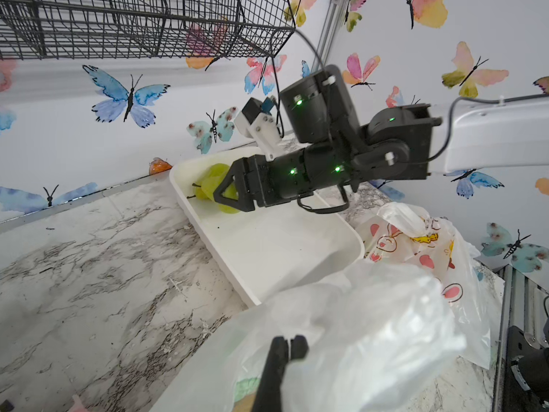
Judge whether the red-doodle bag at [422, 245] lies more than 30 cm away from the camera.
yes

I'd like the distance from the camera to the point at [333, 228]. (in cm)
51.0 cm

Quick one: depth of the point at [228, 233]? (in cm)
48.4 cm

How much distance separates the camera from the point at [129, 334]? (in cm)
33.7 cm

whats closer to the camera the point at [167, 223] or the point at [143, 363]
the point at [143, 363]

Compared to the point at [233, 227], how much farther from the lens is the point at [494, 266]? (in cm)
17.9 cm

